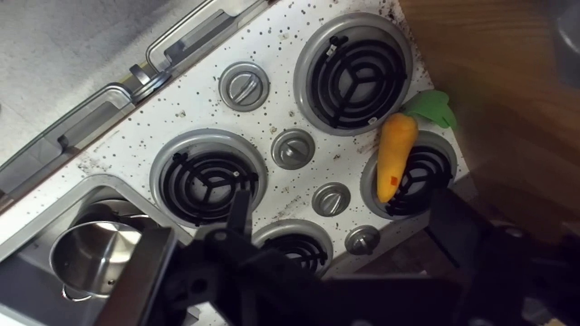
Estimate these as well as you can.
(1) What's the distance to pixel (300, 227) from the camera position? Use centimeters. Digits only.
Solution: 44.7
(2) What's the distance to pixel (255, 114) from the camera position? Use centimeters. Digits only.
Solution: 37.2
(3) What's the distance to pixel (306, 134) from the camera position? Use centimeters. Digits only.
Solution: 39.1
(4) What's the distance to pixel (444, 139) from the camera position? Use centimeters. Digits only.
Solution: 43.3
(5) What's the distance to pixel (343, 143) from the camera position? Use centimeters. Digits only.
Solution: 41.1
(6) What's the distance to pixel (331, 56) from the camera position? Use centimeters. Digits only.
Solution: 34.4
